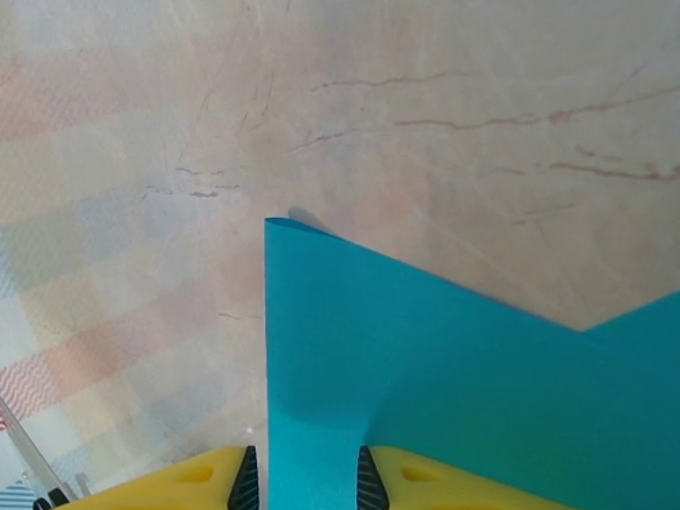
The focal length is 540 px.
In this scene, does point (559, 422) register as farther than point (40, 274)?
No

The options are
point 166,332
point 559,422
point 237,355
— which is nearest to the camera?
point 559,422

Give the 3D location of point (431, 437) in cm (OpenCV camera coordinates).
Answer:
(1.3, 2.7, 7.9)

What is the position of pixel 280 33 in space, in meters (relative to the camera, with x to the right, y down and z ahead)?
(-0.008, -0.030, 0.073)

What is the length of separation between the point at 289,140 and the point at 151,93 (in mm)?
39

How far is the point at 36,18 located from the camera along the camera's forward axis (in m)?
0.126

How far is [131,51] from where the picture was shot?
10.1 cm

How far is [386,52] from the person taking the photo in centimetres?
6.3

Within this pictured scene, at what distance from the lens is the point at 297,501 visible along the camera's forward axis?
11.6 centimetres

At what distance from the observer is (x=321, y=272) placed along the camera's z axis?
0.275ft

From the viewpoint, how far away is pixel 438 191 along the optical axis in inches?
2.56

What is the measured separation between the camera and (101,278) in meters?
0.163

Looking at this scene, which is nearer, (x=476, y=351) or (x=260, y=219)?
(x=476, y=351)

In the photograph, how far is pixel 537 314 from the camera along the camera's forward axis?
0.062m

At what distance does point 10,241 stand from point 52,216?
3.23 inches

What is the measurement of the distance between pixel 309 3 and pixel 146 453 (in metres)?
0.191

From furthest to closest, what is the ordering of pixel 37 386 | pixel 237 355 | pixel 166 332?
pixel 37 386 > pixel 166 332 > pixel 237 355

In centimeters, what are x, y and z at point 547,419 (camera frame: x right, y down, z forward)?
(2.5, 2.0, 6.5)

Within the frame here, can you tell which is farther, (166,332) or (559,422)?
(166,332)

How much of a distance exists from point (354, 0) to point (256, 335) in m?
0.067

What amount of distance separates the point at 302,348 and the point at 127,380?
0.118m

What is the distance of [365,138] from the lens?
0.070 metres
